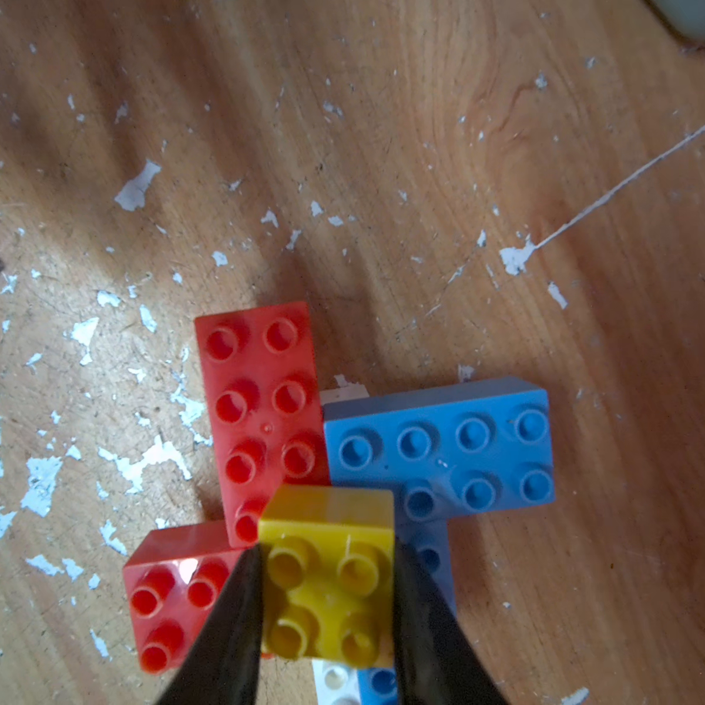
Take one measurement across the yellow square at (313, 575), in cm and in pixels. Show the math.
True size ≈ 2.7 cm
Edges: (265, 575), (391, 577)
Apparent size = √((391 − 265)² + (577 − 575)²) = 126 px
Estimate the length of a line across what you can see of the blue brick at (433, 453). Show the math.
True size ≈ 5.8 cm
Edges: (329, 469), (550, 437)
Apparent size = √((550 − 329)² + (469 − 437)²) = 223 px
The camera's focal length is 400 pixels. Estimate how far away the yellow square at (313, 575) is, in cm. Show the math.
Depth = focal length × true size ÷ apparent size = 400 × 2.7 ÷ 126 = 8.6 cm
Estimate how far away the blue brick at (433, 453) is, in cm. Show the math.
Depth = focal length × true size ÷ apparent size = 400 × 5.8 ÷ 223 = 10.4 cm
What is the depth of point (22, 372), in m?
0.141
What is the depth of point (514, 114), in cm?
13.1
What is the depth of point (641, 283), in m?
0.137
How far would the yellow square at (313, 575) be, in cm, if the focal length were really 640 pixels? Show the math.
Depth = focal length × true size ÷ apparent size = 640 × 2.7 ÷ 126 = 13.7 cm
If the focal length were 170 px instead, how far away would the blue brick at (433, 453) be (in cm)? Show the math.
Depth = focal length × true size ÷ apparent size = 170 × 5.8 ÷ 223 = 4.4 cm
